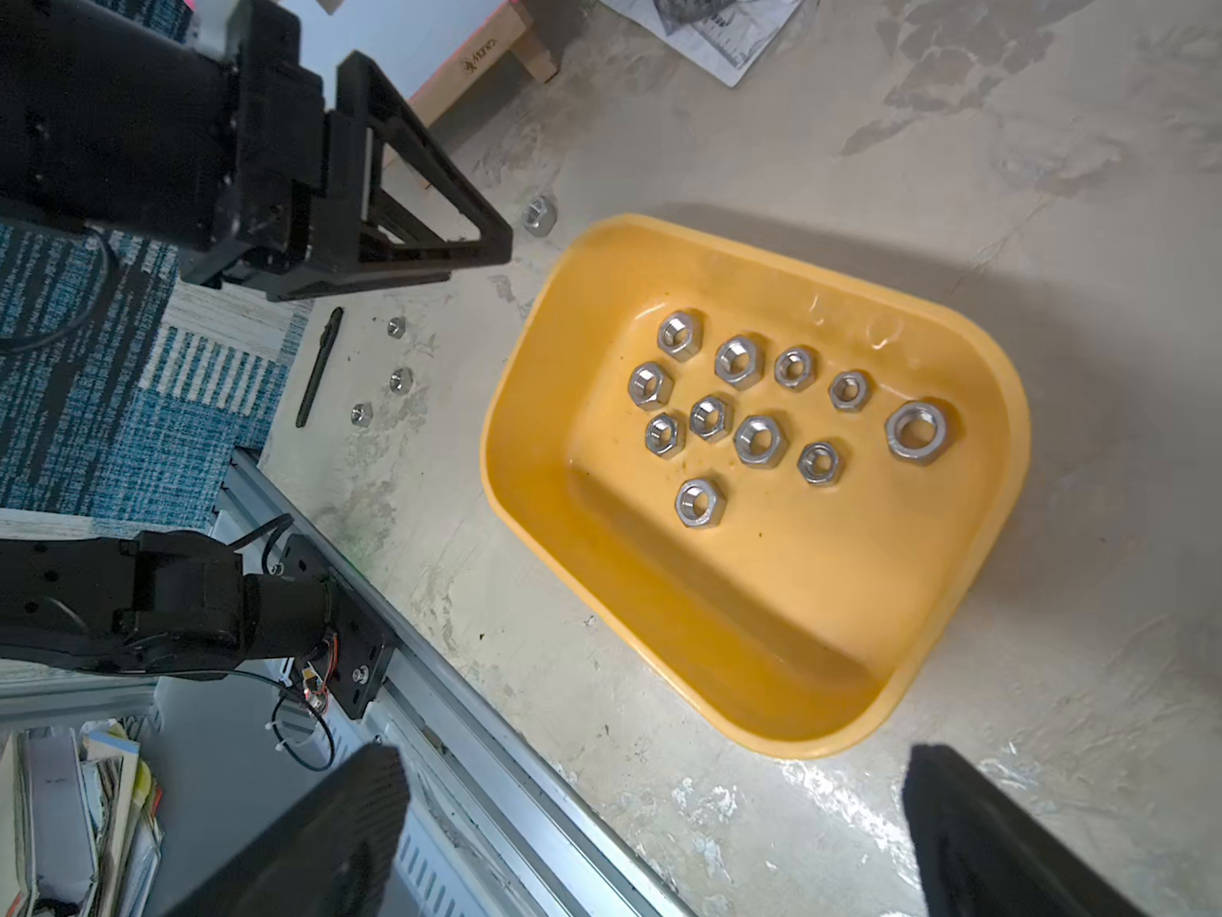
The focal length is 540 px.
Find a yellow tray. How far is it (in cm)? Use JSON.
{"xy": [787, 612], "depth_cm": 26.3}
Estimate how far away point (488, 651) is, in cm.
37.0
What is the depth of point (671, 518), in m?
0.307
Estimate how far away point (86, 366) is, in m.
0.546
